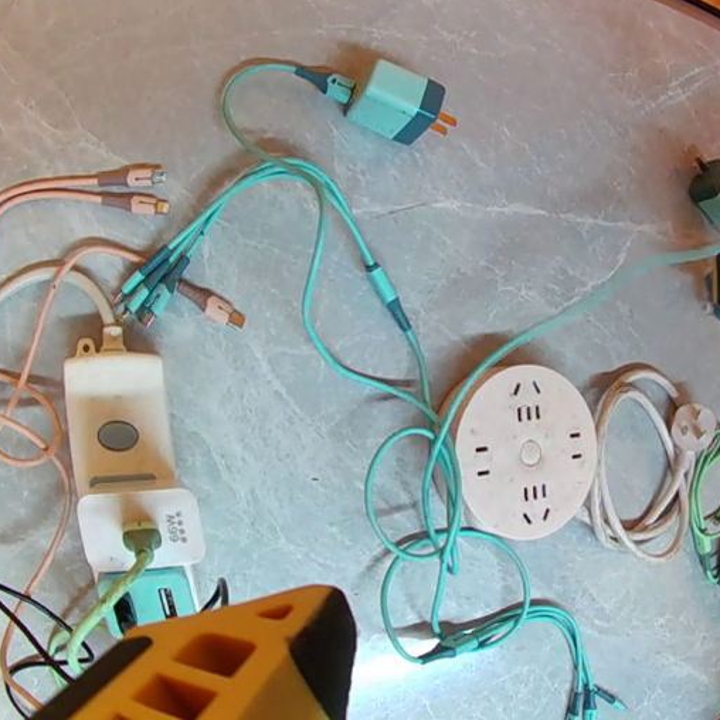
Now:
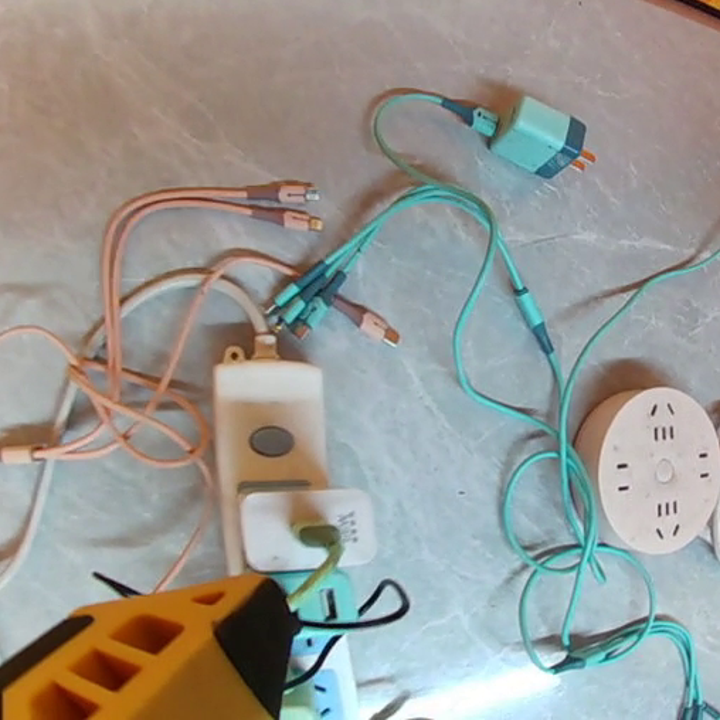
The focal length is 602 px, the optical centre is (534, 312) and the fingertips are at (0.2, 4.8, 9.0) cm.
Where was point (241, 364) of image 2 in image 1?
[88, 358]
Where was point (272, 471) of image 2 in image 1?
[121, 465]
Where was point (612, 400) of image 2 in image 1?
[471, 380]
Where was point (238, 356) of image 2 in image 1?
[90, 348]
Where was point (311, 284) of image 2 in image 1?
[155, 270]
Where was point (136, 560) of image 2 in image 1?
[15, 556]
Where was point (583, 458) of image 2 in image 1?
[442, 440]
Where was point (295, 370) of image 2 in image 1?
[137, 362]
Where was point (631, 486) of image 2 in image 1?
[492, 470]
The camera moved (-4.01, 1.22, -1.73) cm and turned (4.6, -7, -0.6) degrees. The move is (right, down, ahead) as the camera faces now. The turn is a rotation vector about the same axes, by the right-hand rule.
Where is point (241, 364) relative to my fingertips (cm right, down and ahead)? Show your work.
Same point in image 1: (88, 358)
Lens distortion: too large to triangulate
Estimated depth ≈ 23.5 cm
Right of the camera ≈ -12.6 cm
Down from the camera ≈ 2.3 cm
From the fingertips = (right, down, depth) - fingertips = (-12.6, 2.3, 23.5) - (0.2, 4.8, 9.0) = (-12.8, -2.5, 14.5) cm
Is that point where the fingertips would close? no
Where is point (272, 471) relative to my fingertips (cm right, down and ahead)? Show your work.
Same point in image 1: (121, 465)
Lens distortion: too large to triangulate
Estimated depth ≈ 23.3 cm
Right of the camera ≈ -11.3 cm
Down from the camera ≈ 6.8 cm
From the fingertips = (right, down, depth) - fingertips = (-11.3, 6.8, 23.3) - (0.2, 4.8, 9.0) = (-11.5, 2.0, 14.3) cm
Is that point where the fingertips would close? no
